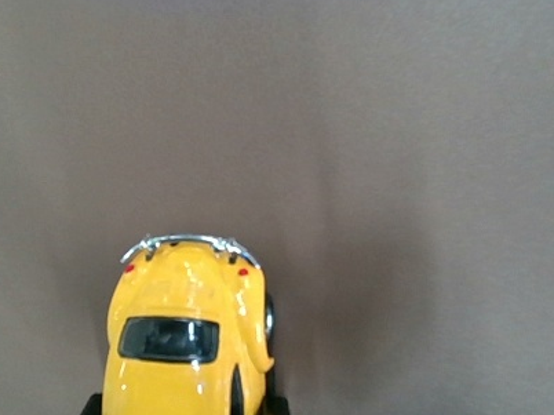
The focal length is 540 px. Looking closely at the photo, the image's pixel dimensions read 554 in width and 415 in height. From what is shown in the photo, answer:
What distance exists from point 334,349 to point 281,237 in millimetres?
36

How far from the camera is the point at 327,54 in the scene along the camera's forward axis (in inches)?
5.71

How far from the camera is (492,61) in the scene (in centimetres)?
13.9

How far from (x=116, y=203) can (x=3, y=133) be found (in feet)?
0.15

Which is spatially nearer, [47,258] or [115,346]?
[115,346]

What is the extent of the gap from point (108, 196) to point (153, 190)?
0.050 ft

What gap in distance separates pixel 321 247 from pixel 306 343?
2.9 cm

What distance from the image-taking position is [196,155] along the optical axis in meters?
0.15

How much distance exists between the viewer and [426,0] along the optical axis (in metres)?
0.14

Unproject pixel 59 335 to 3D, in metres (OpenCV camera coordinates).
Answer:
(-0.072, 0.043, 0.170)

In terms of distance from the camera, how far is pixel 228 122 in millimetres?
152

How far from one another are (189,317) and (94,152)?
0.204 ft

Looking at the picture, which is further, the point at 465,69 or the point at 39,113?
the point at 39,113

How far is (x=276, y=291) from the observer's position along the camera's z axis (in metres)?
0.15

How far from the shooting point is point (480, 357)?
5.77 inches

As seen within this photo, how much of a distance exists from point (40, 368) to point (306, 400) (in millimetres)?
91

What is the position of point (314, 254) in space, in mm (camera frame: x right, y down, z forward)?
(10, 13, 152)

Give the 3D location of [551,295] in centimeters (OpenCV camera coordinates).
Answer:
(7.0, 2.3, 14.2)

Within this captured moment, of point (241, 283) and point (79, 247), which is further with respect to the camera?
point (79, 247)

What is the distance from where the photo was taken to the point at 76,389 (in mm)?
171

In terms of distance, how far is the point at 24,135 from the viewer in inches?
6.46
